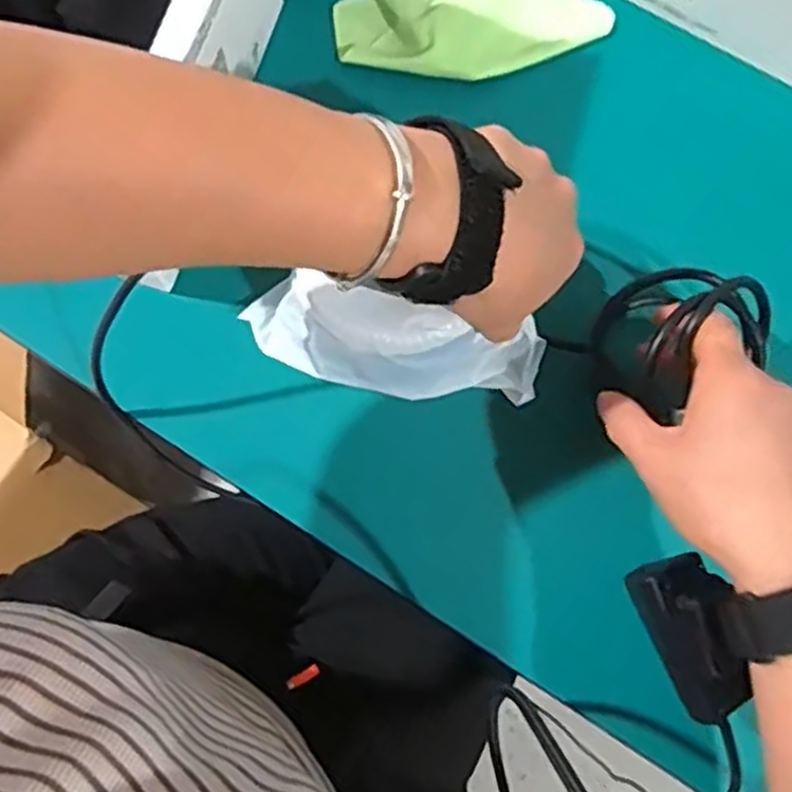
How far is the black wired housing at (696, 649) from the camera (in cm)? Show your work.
Edges: (649, 562), (725, 720)
Real size ≈ 7.7 cm
Apparent size = √((725 − 649)² + (720 − 562)²) = 175 px
Focal length ≈ 800 px
Distance from the camera = focal length × real size ÷ apparent size = 800 × 7.7 ÷ 175 = 35.2 cm
